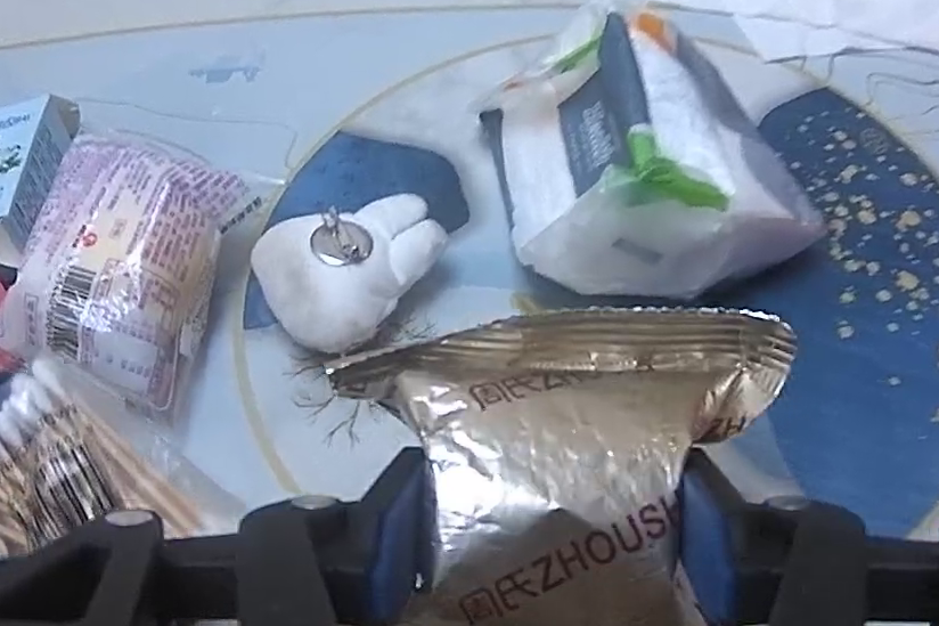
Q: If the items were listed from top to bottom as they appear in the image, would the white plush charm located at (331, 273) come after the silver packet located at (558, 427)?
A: No
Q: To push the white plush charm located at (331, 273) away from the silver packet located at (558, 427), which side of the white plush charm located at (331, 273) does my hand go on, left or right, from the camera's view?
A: Right
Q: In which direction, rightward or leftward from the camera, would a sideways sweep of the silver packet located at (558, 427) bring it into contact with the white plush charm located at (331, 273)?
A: Leftward
